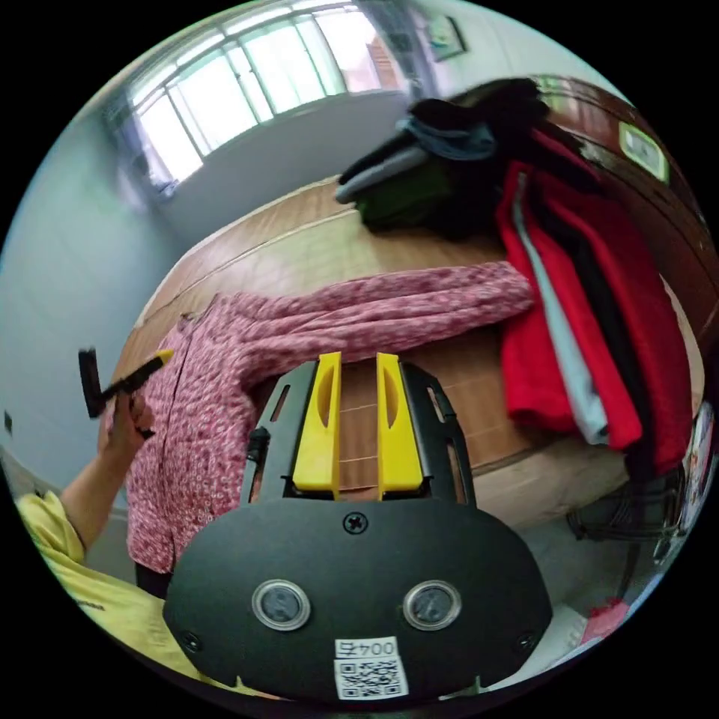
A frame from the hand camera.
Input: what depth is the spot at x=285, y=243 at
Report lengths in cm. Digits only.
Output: 63
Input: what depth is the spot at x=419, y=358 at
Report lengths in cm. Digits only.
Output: 30
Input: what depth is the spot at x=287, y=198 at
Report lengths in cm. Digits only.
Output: 101
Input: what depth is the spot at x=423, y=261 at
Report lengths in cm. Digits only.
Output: 41
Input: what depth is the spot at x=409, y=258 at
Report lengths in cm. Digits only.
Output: 42
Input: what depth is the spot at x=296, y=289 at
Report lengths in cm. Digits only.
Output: 47
